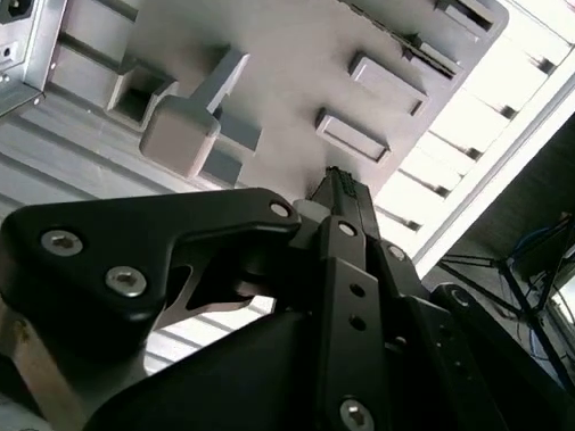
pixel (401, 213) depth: 387 millimetres
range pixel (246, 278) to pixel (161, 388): 50 millimetres
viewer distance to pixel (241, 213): 109 millimetres
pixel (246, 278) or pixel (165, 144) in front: Pixel (246, 278)
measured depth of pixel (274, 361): 78 millimetres
